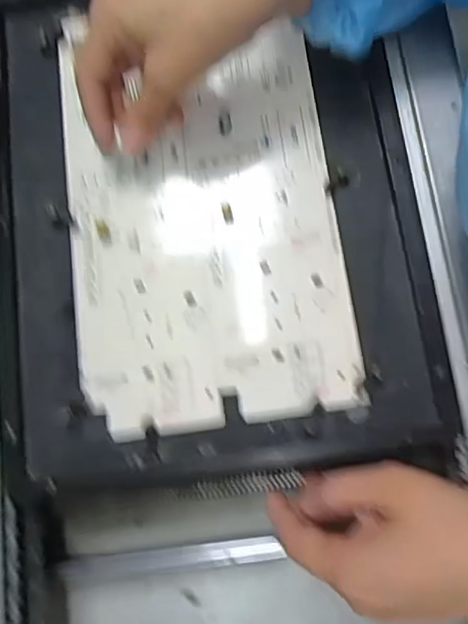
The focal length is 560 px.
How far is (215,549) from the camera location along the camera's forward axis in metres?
0.40

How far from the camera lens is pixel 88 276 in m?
0.37

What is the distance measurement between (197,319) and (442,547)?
0.18m

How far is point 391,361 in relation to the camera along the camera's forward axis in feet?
1.13

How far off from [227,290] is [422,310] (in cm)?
12.2

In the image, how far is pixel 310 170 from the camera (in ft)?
1.20

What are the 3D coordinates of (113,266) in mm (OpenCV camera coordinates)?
(-78, -30, 364)

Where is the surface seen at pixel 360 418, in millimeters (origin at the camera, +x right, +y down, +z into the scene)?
(76, 64, 339)

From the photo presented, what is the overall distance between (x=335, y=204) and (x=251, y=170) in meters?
0.06

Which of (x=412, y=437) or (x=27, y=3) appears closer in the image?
(x=412, y=437)

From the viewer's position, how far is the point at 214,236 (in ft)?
1.19

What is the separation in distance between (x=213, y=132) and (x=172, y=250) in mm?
88

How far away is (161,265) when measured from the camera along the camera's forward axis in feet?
1.19

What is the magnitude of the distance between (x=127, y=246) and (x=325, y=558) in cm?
21.7

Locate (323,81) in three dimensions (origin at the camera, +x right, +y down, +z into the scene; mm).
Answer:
(63, -161, 382)

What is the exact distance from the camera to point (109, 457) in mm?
347

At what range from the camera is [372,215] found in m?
0.36

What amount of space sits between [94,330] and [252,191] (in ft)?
0.45

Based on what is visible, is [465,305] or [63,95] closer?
[465,305]

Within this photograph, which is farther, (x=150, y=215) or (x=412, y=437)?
(x=150, y=215)

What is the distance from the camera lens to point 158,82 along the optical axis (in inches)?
12.08
